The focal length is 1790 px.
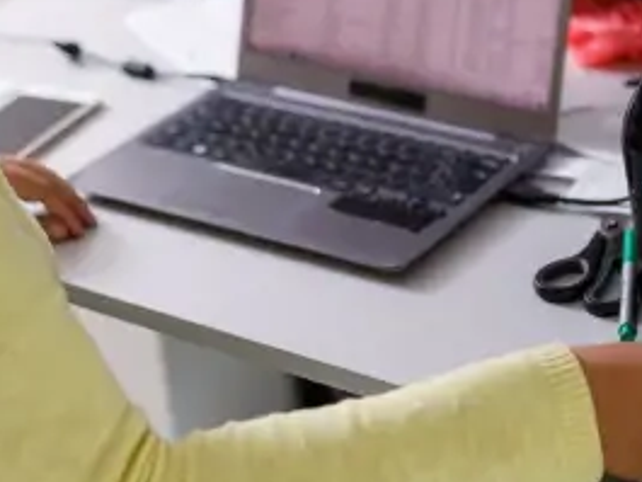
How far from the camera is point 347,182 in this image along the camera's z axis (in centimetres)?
145

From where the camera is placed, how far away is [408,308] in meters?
1.29

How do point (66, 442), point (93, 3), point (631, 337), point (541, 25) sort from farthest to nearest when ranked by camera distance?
point (93, 3)
point (541, 25)
point (631, 337)
point (66, 442)

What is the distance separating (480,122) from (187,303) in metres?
0.31

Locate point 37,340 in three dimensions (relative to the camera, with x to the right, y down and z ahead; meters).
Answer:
(-0.13, 0.05, 0.87)

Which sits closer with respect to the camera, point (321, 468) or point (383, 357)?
point (321, 468)

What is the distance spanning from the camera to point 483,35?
1473 mm

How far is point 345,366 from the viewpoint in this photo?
4.01ft

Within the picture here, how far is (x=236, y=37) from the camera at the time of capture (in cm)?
177

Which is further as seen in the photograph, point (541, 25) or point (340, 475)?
point (541, 25)

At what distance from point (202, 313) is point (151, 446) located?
15.8 inches

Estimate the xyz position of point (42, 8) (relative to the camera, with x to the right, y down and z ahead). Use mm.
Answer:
(-292, -245, 1904)

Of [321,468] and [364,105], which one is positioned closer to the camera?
[321,468]

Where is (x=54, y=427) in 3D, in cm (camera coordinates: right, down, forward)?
(-13, 9, 88)

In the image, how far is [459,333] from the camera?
1249 mm

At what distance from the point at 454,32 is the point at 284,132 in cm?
17

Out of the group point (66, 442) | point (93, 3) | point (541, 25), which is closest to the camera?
point (66, 442)

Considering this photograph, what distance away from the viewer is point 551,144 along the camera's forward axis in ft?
4.80

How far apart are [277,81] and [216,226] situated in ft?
0.76

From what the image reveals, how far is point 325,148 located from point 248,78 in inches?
6.1

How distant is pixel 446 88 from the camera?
150 centimetres

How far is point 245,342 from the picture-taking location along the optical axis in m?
1.27

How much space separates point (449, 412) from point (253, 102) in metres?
0.71
